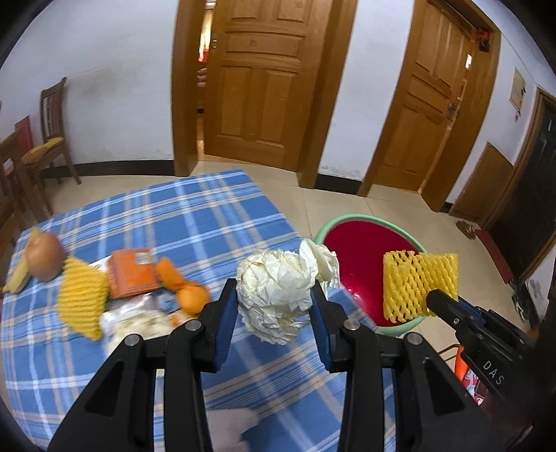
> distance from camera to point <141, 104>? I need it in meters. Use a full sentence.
Seen from the camera, point <141, 104> lies at a depth of 0.981 m.
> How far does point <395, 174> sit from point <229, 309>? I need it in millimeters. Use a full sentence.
Point <229, 309> and point <395, 174> are 1991 mm apart.
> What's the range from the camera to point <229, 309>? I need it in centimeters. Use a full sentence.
The depth of point <229, 309> is 9.0 cm.
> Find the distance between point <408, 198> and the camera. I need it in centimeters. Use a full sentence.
The depth of point <408, 198> is 168.2 cm.
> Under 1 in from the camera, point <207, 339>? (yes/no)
no
